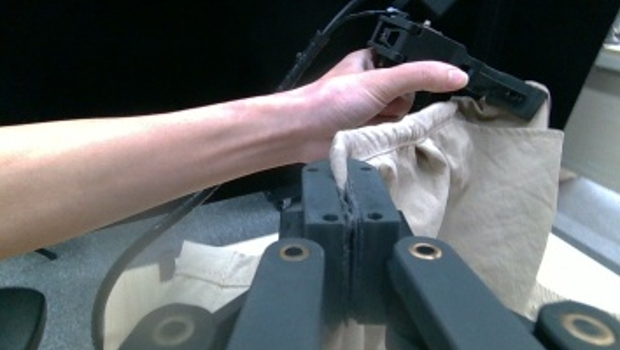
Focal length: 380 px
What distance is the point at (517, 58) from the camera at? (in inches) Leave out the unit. 51.8
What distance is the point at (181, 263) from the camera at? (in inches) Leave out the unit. 19.2
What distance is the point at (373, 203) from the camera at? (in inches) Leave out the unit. 3.4
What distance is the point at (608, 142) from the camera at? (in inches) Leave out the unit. 56.0
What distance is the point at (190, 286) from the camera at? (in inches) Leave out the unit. 17.8
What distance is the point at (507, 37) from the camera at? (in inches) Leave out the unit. 52.5
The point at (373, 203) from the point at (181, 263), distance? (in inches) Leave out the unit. 17.8
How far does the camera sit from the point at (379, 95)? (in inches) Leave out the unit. 9.9
